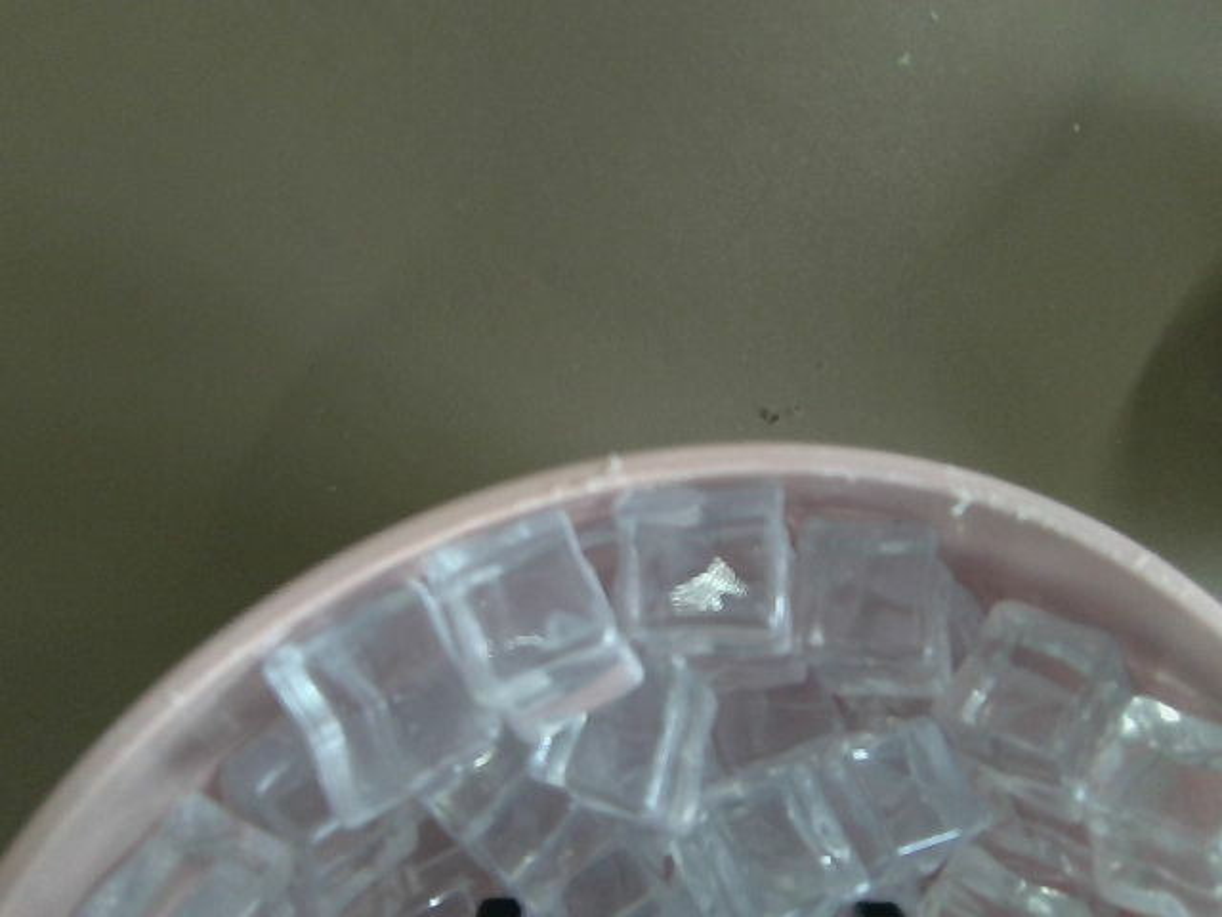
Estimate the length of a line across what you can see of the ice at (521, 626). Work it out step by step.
Actual size ≈ 2.1 cm
Opposite edges: (458, 657), (601, 589)
Size in pixels = sqrt((601 - 458)^2 + (657 - 589)^2) = 158 px
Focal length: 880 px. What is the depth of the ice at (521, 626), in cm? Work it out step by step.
Depth = focal length * actual size / size in pixels = 880 * 2.1 / 158 = 11.7 cm
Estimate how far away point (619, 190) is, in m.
0.199
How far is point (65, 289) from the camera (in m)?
0.182
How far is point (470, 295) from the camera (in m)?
0.195
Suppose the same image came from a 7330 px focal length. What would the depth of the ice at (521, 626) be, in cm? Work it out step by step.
Depth = focal length * actual size / size in pixels = 7330 * 2.1 / 158 = 97.4 cm
